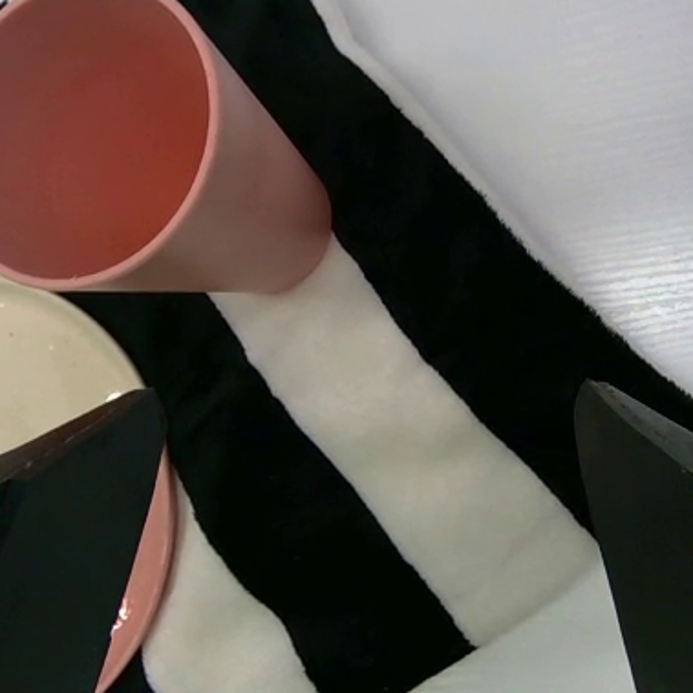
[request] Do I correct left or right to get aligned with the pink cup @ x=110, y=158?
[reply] The pink cup @ x=110, y=158? left.
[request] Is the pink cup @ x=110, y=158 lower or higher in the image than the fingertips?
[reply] The pink cup @ x=110, y=158 is higher in the image.
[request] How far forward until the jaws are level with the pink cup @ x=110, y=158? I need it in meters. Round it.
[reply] About 0.12 m.
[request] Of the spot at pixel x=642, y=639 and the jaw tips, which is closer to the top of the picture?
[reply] The jaw tips are closer to the top edge than the spot at pixel x=642, y=639.
